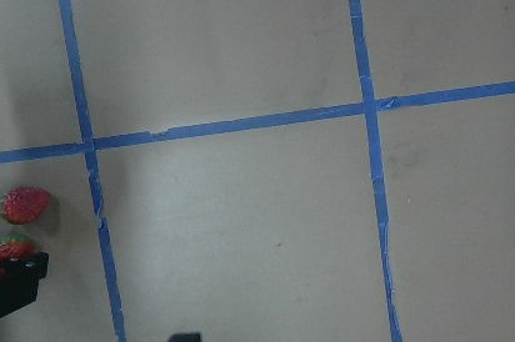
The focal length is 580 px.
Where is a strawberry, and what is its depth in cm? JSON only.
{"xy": [23, 205], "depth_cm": 47.8}
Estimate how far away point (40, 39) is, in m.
0.489
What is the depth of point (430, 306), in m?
0.510
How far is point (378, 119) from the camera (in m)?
0.493
